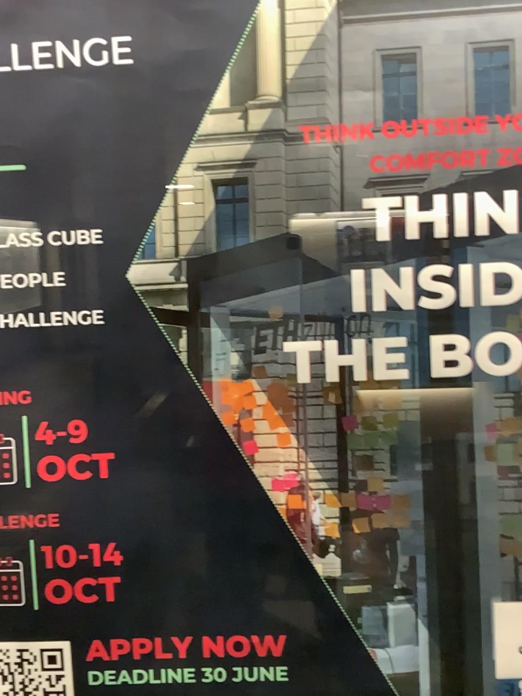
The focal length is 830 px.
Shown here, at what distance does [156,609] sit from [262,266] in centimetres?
44

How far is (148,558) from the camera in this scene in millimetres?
1035

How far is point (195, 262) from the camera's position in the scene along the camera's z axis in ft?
3.22

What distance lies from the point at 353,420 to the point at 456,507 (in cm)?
16

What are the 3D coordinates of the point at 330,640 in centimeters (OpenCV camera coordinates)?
(8, 36, 103)

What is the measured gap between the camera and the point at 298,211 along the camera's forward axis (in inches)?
38.2

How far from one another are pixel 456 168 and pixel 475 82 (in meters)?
0.10

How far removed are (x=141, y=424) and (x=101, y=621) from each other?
0.25 meters

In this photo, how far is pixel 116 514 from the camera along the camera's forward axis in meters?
1.03

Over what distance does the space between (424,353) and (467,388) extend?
7 centimetres

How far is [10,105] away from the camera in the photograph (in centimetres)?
97

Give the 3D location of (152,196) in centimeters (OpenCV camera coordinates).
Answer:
(-13, -18, 97)

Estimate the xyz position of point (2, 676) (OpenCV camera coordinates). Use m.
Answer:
(-0.32, 0.41, 1.06)

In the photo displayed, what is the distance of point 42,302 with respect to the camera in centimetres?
100

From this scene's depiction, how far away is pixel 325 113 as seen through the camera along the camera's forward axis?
3.11 ft

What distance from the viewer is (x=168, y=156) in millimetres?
966

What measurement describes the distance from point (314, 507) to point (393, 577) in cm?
13

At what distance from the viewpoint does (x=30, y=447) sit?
1.02m
